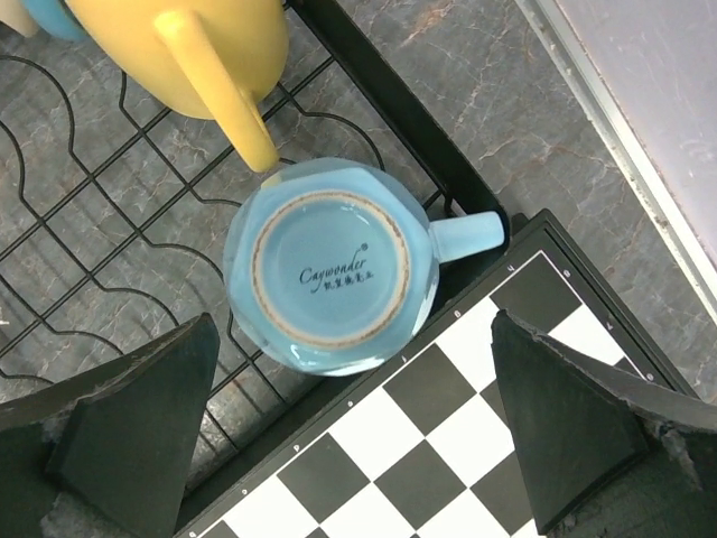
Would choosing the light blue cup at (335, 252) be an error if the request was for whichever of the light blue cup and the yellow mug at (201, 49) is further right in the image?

no

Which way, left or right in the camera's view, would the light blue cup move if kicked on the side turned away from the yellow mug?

left

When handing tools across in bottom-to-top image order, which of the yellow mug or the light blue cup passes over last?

the yellow mug

